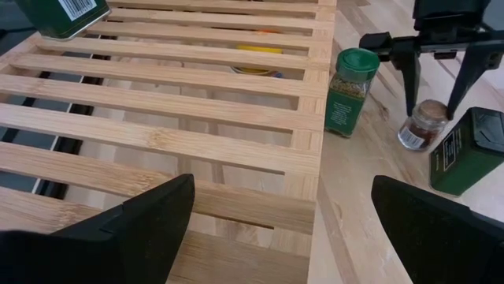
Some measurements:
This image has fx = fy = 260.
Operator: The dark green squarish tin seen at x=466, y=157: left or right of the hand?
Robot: Right.
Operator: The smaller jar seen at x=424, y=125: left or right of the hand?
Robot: Right.
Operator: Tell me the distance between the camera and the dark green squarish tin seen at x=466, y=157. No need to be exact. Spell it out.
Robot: Twenty-five centimetres.
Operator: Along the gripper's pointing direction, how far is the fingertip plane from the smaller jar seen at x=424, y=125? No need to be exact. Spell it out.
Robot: Eighteen centimetres.
